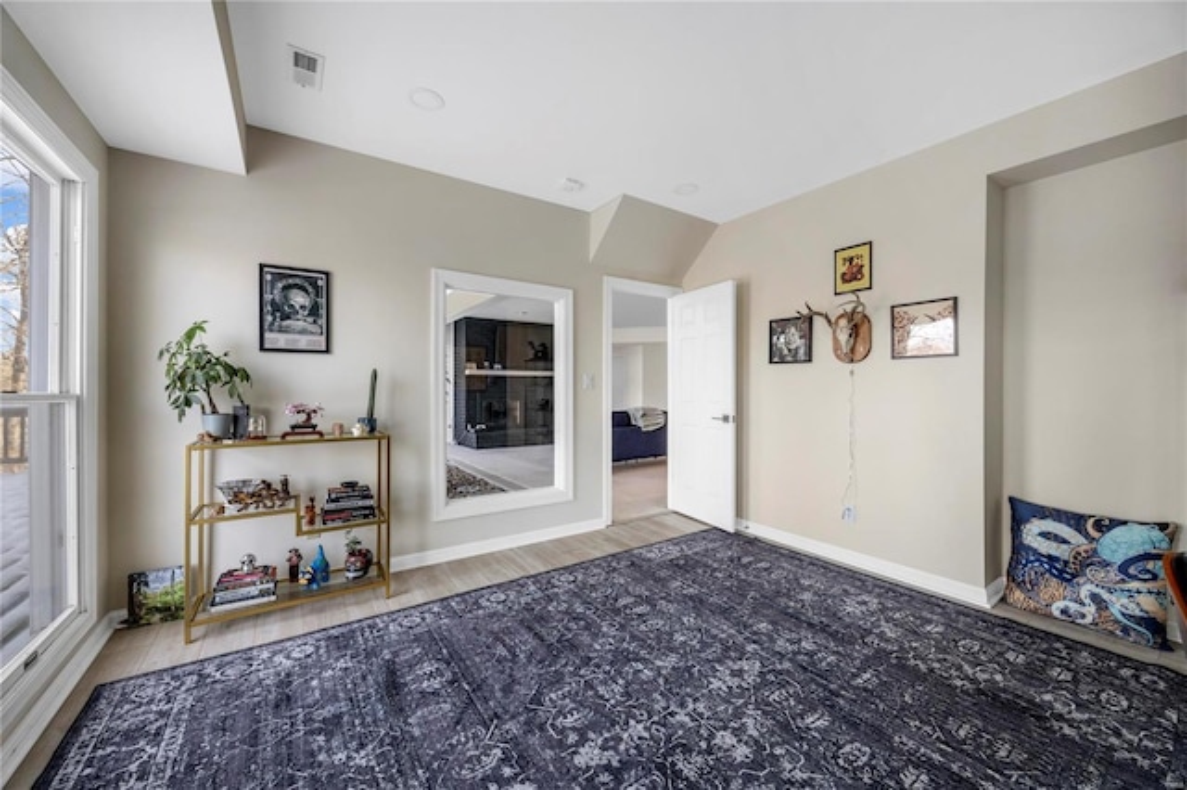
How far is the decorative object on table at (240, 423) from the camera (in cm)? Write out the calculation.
Opposite edges: (242, 403), (241, 439)
Real size: about 18.7 cm
Size in the image = sqrt((242 - 241)^2 + (439 - 403)^2) = 36 px
Focal length: about 460 px
Depth = focal length * real size / size in the image = 460 * 18.7 / 36 = 238.9 cm
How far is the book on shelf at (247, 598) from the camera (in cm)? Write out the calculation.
Opposite edges: (210, 603), (275, 592)
Real size: about 34.4 cm
Size in the image = sqrt((275 - 210)^2 + (603 - 592)^2) = 66 px
Depth = focal length * real size / size in the image = 460 * 34.4 / 66 = 239.8 cm
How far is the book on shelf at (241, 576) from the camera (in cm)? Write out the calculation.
Opposite edges: (216, 581), (276, 573)
Real size: about 32.7 cm
Size in the image = sqrt((276 - 216)^2 + (581 - 573)^2) = 61 px
Depth = focal length * real size / size in the image = 460 * 32.7 / 61 = 246.6 cm
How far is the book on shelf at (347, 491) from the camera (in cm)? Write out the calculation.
Opposite edges: (327, 490), (371, 489)
Real size: about 26.2 cm
Size in the image = sqrt((371 - 327)^2 + (490 - 489)^2) = 44 px
Depth = focal length * real size / size in the image = 460 * 26.2 / 44 = 273.9 cm
